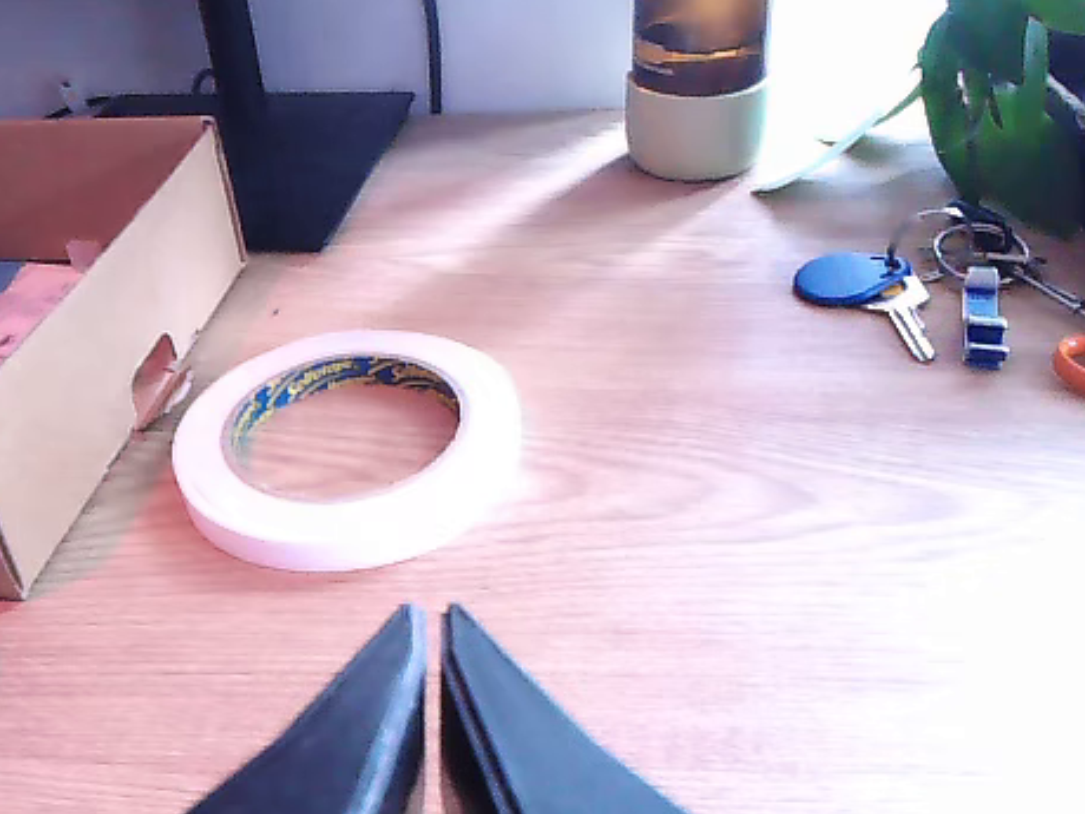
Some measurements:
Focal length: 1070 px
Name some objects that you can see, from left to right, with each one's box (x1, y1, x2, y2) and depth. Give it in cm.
1. white tape roll: [172, 330, 521, 571]; 31.0 cm
2. bunch of keys: [793, 252, 936, 363]; 39.5 cm

